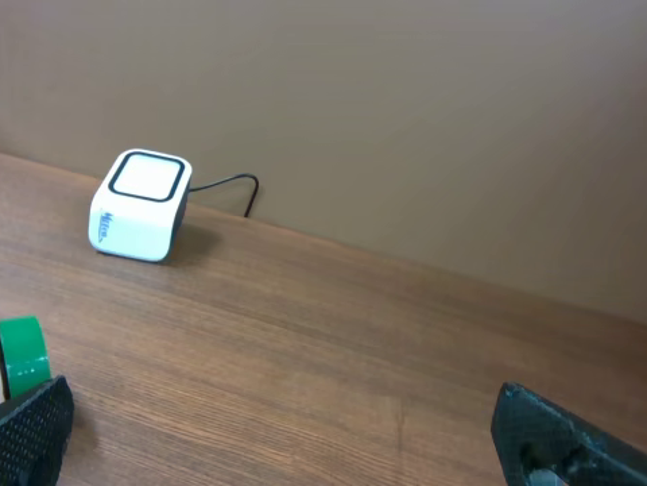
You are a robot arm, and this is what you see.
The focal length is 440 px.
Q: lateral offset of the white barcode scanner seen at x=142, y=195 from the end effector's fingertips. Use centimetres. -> 15.5 centimetres left
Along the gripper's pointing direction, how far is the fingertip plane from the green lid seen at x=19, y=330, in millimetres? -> 138 millimetres
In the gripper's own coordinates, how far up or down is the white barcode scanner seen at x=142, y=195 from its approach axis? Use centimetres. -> 7.9 centimetres down
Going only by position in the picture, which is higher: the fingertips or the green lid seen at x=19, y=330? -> the green lid seen at x=19, y=330
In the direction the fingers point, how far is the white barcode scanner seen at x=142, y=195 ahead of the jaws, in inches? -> 14.8 inches
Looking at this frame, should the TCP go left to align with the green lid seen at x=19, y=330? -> yes
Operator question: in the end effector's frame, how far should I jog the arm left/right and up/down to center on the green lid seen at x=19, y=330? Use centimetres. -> 15.6 centimetres left; 8.2 centimetres down
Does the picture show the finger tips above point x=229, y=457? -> yes
